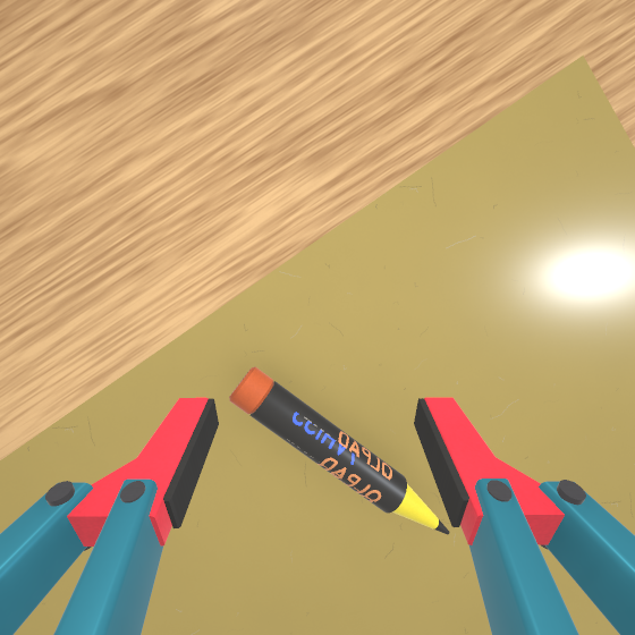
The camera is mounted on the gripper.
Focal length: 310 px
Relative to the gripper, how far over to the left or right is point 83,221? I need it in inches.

About 3.3 inches left.

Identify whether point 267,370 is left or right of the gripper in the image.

Point 267,370? left.

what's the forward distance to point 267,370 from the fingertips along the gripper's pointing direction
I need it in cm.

About 2.5 centimetres, forward only.

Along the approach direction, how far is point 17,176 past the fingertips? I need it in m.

0.049 metres forward.

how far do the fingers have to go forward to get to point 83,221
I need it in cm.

Close to 4.4 centimetres.

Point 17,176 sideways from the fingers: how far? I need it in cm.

For point 17,176: 10.6 centimetres left.

